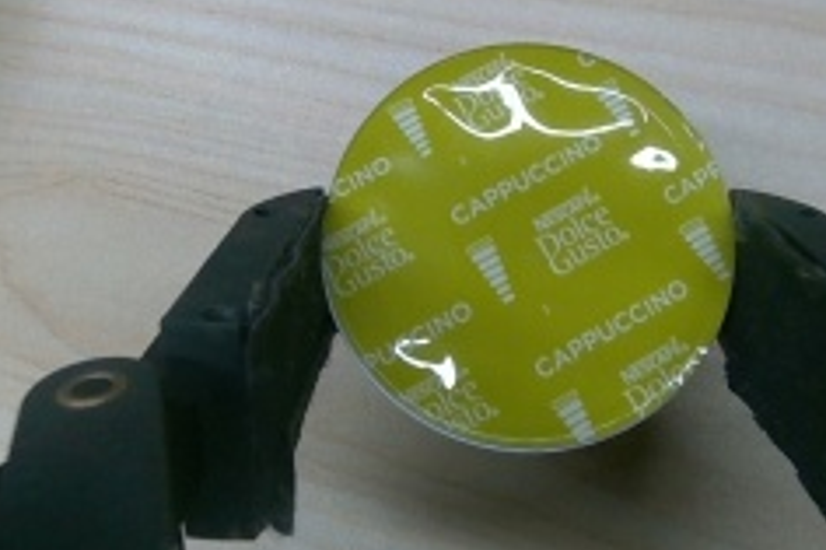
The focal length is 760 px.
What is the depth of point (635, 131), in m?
0.083
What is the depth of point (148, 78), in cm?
15.0
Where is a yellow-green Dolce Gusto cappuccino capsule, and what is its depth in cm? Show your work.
Pixel: (526, 222)
Endpoints: (323, 248), (733, 248)
Size in pixels = 733 - 323 = 410 px
Real size ≈ 4.6 cm
Distance = focal length · real size / size in pixels = 760 · 4.6 / 410 = 8.5 cm
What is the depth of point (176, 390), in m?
0.066
